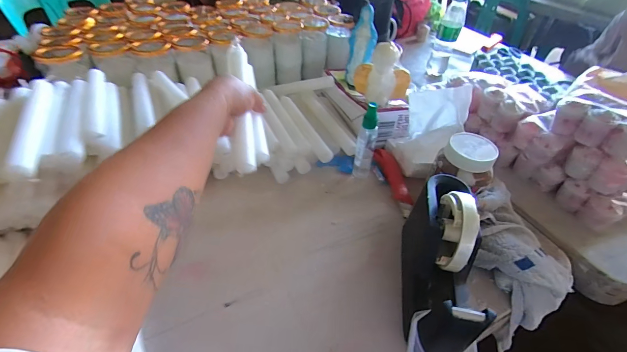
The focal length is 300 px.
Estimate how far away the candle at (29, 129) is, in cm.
34.8
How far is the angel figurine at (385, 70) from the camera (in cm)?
53.9
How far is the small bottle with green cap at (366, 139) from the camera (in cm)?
47.2
